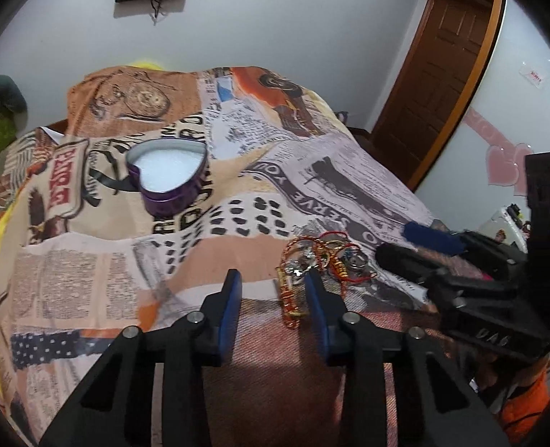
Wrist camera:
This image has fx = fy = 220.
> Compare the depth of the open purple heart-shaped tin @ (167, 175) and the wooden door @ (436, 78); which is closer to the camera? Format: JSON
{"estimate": "open purple heart-shaped tin"}
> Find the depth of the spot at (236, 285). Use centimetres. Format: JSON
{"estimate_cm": 11.0}
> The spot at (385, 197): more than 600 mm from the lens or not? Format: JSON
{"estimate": false}
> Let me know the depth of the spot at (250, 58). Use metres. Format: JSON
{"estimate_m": 1.138}
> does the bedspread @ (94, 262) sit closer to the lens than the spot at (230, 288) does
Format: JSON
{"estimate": false}
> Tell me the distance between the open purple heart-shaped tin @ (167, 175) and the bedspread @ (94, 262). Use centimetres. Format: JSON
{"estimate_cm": 11.7}
